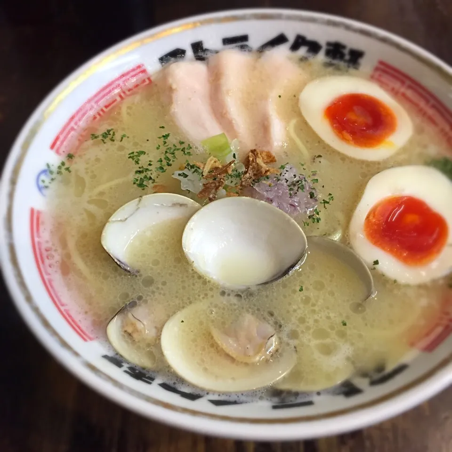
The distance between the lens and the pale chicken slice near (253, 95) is 12.8 inches.
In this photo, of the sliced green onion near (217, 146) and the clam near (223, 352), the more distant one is the sliced green onion.
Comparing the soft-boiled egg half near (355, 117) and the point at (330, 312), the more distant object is the soft-boiled egg half near (355, 117).
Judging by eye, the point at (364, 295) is 10.6 inches from the camera.
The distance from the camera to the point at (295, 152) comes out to 12.3 inches.
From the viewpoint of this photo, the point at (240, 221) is 11.0 inches away.
